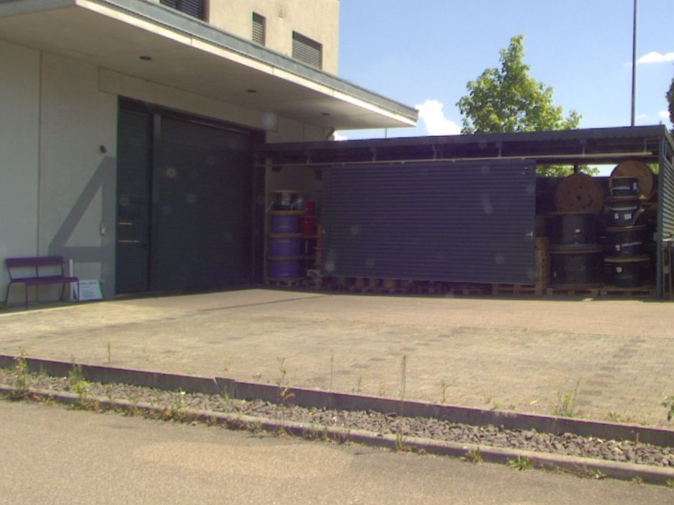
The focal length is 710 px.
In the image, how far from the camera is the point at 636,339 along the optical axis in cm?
907

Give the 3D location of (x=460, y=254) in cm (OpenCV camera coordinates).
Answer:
(291, 5, 1639)

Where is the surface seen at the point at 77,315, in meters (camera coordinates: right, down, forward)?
(-4.30, 1.01, 12.57)

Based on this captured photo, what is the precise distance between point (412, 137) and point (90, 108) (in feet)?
23.3

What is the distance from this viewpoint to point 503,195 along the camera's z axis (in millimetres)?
15779

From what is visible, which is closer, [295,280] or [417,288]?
[417,288]

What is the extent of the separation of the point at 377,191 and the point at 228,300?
180 inches

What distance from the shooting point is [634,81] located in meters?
19.7

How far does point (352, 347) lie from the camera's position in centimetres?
885

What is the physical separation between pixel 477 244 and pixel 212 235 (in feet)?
23.0

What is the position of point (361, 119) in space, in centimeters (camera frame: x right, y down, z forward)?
(76, -372, 2046)

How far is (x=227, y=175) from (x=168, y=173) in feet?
6.85

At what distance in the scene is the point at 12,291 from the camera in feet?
45.6

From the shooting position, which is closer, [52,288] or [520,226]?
[52,288]

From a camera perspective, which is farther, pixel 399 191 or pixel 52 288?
pixel 399 191

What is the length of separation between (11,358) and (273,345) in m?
2.88

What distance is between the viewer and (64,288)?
1477 centimetres

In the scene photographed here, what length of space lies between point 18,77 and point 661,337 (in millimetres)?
12009

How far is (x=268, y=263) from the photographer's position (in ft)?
67.0

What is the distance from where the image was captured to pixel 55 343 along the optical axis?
9516 millimetres

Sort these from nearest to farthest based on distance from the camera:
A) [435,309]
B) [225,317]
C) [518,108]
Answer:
[225,317] → [435,309] → [518,108]

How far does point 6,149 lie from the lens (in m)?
13.7

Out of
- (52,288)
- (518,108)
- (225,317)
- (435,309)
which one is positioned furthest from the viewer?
(518,108)
